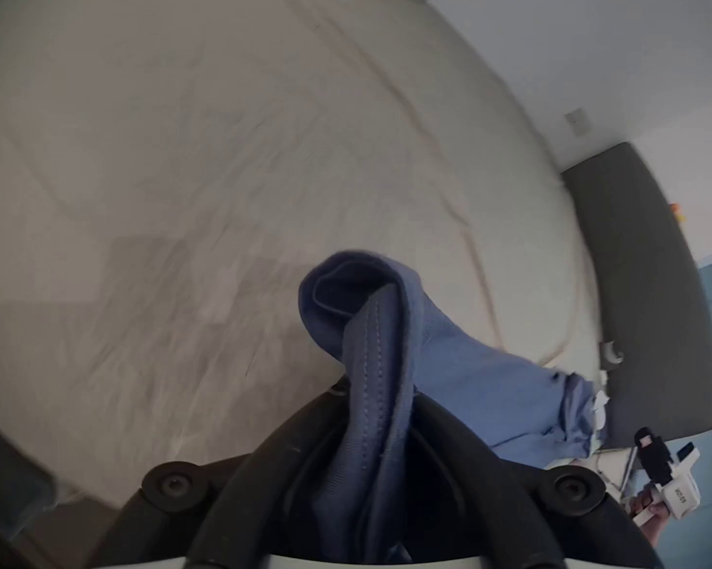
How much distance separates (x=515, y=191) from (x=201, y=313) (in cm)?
56.2

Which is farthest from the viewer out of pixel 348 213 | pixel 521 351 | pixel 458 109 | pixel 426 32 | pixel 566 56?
pixel 566 56

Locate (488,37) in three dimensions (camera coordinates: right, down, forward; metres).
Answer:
(0.569, -1.075, 0.778)

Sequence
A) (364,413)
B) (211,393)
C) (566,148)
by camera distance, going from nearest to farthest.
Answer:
(364,413) < (211,393) < (566,148)

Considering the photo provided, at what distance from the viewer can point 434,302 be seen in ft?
0.767

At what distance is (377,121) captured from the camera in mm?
252

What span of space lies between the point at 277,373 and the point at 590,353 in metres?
0.868

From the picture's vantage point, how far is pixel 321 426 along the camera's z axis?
0.073m

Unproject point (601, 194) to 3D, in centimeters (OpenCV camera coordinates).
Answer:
(126.3, -43.0, 99.1)

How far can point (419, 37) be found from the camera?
1.476 ft

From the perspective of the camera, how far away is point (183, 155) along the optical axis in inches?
5.28

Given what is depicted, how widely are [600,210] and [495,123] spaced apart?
38.14 inches

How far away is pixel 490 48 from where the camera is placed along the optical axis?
0.823m

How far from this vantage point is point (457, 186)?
0.315 m

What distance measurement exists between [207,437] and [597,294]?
53.34 inches

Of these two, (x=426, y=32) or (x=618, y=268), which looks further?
(x=618, y=268)

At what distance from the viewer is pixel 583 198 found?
109.1cm

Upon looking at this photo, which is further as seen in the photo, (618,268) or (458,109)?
(618,268)

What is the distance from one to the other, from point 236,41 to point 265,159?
0.139 metres

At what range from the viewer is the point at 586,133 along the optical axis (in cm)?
98.0

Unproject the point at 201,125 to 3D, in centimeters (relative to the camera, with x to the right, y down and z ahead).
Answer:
(-10.4, -10.0, 14.3)

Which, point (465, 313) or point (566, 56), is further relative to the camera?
point (566, 56)

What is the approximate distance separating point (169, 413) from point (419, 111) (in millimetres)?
403
